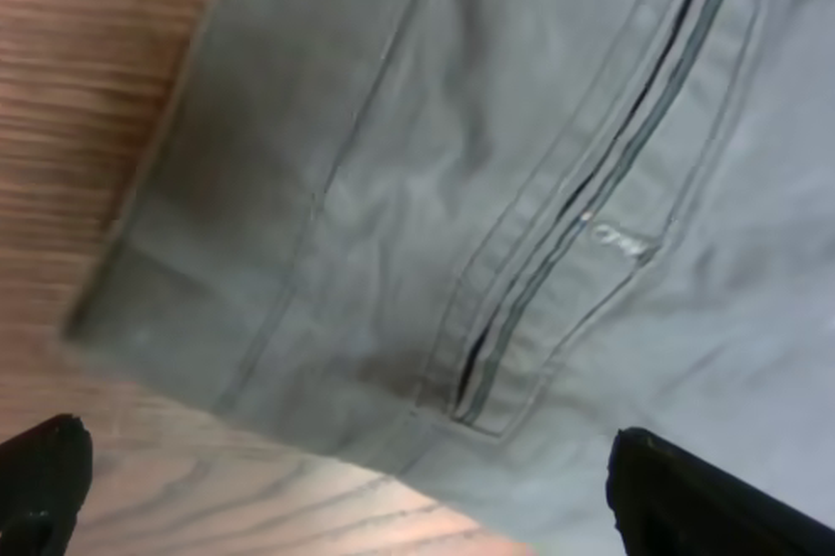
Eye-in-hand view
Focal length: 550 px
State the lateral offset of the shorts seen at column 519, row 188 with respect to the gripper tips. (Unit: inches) Right 1.8 in
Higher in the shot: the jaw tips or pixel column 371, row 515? The jaw tips
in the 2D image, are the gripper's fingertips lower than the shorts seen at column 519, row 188 Yes
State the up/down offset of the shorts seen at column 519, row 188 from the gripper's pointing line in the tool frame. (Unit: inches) Up 0.9 in
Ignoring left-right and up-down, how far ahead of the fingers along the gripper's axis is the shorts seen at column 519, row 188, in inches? 2.7 in
